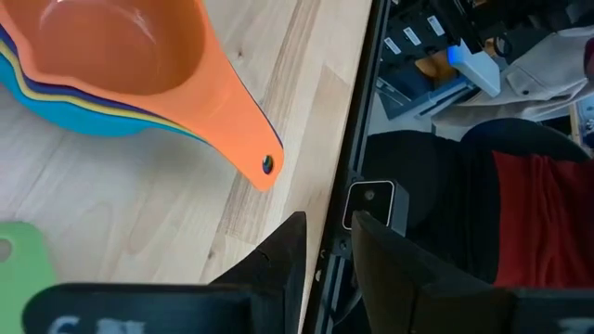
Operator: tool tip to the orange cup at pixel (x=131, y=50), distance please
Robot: Around 137 mm to the orange cup at pixel (x=131, y=50).
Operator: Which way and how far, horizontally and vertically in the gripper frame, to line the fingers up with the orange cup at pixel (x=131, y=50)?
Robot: The in-plane displacement from the gripper axis to the orange cup at pixel (x=131, y=50) amounts to 99 mm to the left and 61 mm up.
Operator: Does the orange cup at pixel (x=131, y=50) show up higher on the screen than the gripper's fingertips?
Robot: Yes.
